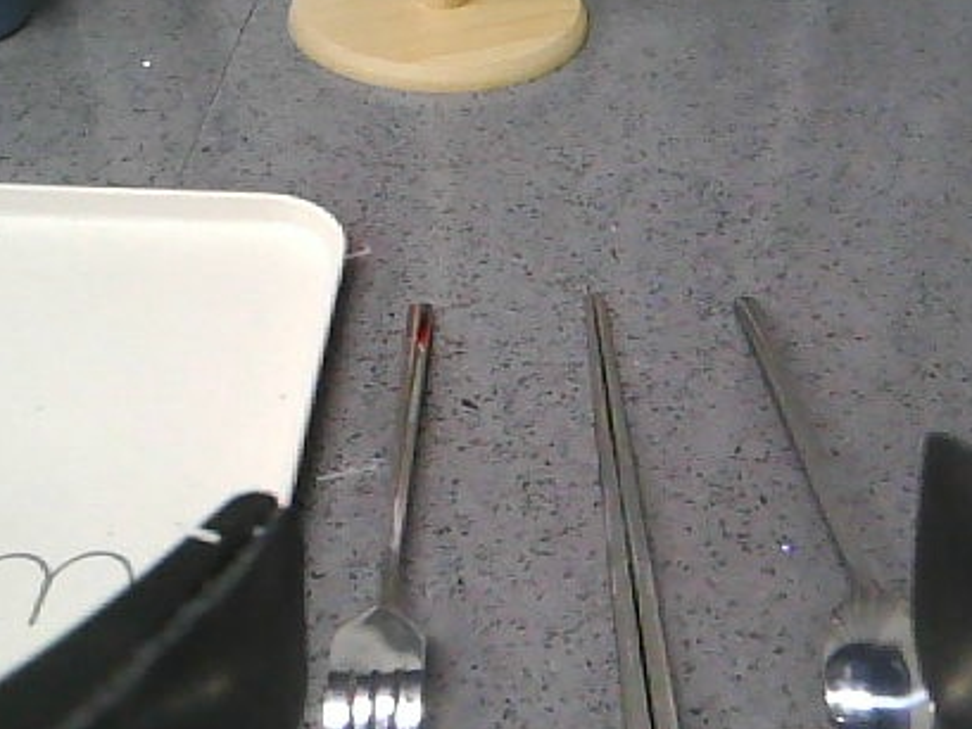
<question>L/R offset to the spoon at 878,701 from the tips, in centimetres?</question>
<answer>6.9 right</answer>
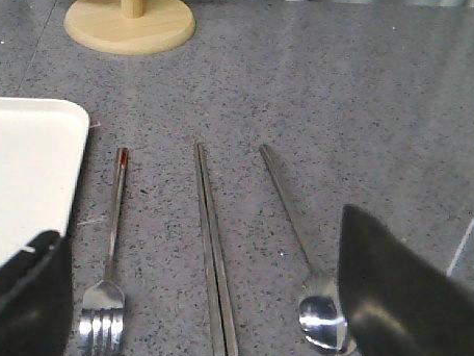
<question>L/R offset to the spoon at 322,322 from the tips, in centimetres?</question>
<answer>6.9 right</answer>
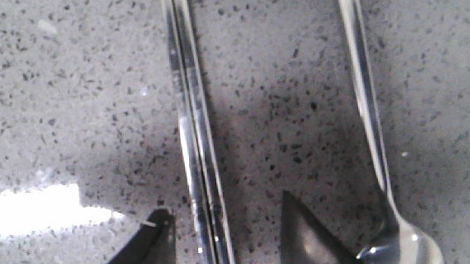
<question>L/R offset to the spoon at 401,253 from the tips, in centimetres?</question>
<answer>6.3 right</answer>
